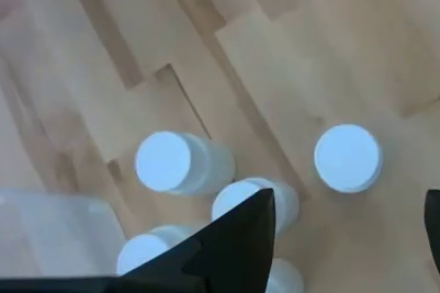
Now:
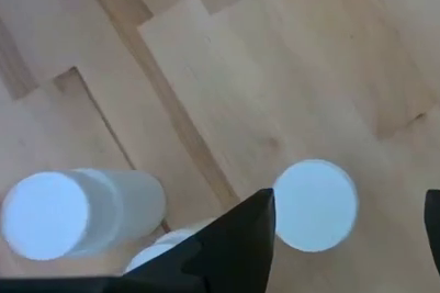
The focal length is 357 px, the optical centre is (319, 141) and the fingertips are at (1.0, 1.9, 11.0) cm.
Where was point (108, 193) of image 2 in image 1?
[201, 151]
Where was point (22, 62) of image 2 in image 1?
[133, 61]
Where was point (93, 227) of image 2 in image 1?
[192, 171]
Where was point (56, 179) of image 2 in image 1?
[170, 137]
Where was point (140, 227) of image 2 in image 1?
[219, 179]
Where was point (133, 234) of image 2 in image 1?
[213, 184]
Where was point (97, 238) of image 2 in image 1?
[194, 180]
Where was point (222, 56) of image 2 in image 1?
[278, 53]
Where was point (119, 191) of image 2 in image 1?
[207, 149]
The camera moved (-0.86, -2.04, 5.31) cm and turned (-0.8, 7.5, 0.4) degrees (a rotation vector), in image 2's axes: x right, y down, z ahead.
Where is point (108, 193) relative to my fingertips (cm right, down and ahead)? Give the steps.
In image 1: (201, 151)
Lens distortion: small
Without the rotation = (201, 151) rotated by (0.8, -7.5, -0.4) degrees = (147, 147)
Shift in y = 147 - 193 = -46 px
Pixels from centre = 147 - 141 = 6 px
Depth = (focal length × move down - pixels from centre × move ahead) / shift = (357 × (-2.04) - 6 × 5.31) / (-46) = (-728.28 - 31.86) / (-46) = -760.14 / (-46) = 16.5 cm
Right of the camera = (x - centre x) × depth / focal length = (108 - 319) × 16.5 / 357 = -9.8 cm
Down from the camera = (y - centre y) × depth / focal length = (193 - 141) × 16.5 / 357 = 2.4 cm
From the fingertips = (right, down, depth) - fingertips = (-9.8, 2.4, 16.5) - (1.0, 1.9, 11.0) = (-10.8, 0.5, 5.5) cm
If I closed now, would that point be between the fingertips? no
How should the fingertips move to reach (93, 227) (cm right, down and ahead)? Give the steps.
In image 1: (192, 171)
Lens distortion: small
Without the rotation = (192, 171) rotated by (0.8, -7.5, -0.4) degrees = (137, 169)
Shift in y = 169 - 227 = -58 px
Pixels from centre = 169 - 141 = 28 px
Depth = (focal length × move down - pixels from centre × move ahead) / shift = (357 × (-2.04) - 28 × 5.31) / (-58) = (-728.28 - 148.68) / (-58) = -876.96 / (-58) = 15.1 cm
Right of the camera ≈ -9.7 cm
Down from the camera ≈ 3.7 cm
From the fingertips = (right, down, depth) - fingertips = (-9.7, 3.7, 15.1) - (1.0, 1.9, 11.0) = (-10.7, 1.8, 4.1) cm
If I closed now, would that point be between the fingertips? no
